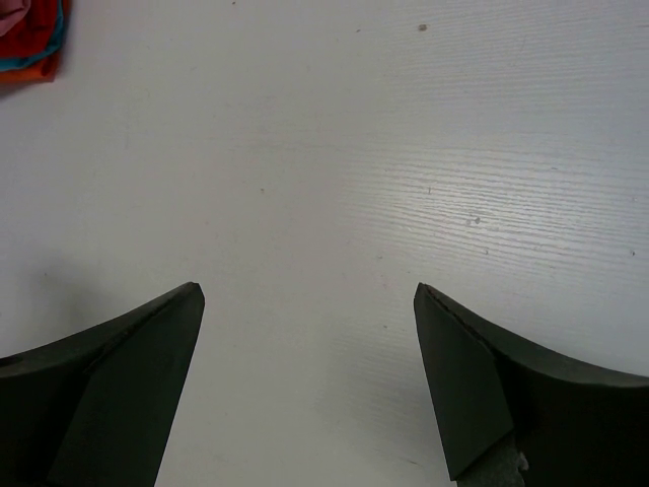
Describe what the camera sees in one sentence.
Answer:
Two dark gripper fingers are held over a mostly bare, pale surface with small specks, and some colorful folded fabric is partly visible at the top left.
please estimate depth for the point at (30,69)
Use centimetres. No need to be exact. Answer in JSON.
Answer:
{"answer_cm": 54}
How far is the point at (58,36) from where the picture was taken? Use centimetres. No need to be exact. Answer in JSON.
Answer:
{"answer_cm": 52}
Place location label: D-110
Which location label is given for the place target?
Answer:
The place location label is D-110.
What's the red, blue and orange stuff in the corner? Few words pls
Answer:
Folded or stacked cloth
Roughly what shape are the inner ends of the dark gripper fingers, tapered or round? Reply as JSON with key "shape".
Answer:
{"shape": "tapered"}
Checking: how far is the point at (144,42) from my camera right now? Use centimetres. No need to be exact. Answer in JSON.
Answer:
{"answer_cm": 46}
